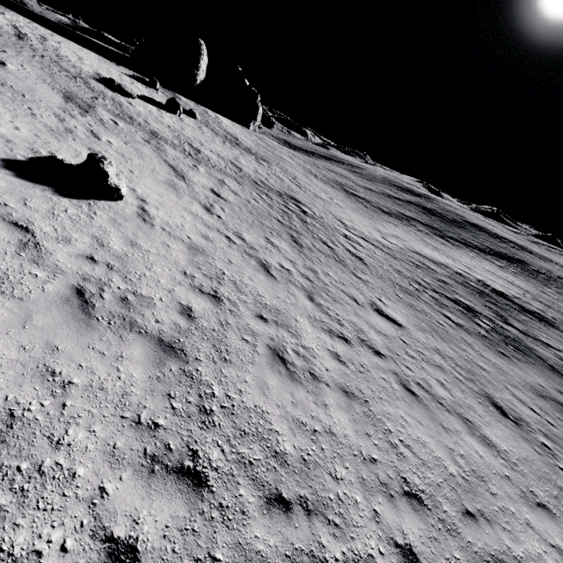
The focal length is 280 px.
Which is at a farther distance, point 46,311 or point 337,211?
point 337,211

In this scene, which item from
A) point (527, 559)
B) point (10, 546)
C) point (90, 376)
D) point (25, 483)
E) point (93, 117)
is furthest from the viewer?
point (93, 117)

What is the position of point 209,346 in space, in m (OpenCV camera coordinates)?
(-1.48, 1.34, 5.82)

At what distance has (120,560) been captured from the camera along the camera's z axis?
2.90m

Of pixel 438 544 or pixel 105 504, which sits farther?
pixel 438 544

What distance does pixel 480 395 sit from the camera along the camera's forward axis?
9.62 m

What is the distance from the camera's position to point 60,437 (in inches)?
135

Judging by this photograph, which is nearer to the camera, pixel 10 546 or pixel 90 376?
pixel 10 546

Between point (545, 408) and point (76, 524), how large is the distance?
1475 centimetres

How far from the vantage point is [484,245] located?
137 ft

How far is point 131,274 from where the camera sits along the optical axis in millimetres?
6340

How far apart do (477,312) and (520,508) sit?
1363cm

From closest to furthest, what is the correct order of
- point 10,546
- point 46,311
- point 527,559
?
point 10,546, point 46,311, point 527,559

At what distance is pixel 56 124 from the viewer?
35.2 feet

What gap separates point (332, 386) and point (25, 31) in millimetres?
30372

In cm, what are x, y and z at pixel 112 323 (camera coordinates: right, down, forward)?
(-306, 75, 509)

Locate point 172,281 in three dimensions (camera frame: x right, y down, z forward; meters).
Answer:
(-2.67, -0.01, 6.93)

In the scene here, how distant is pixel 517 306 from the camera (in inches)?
886

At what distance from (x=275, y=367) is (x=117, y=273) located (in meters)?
4.04

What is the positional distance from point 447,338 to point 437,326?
30.0 inches

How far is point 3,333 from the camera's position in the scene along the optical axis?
403 centimetres

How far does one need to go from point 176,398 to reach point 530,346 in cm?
1973

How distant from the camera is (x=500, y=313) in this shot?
19312 mm
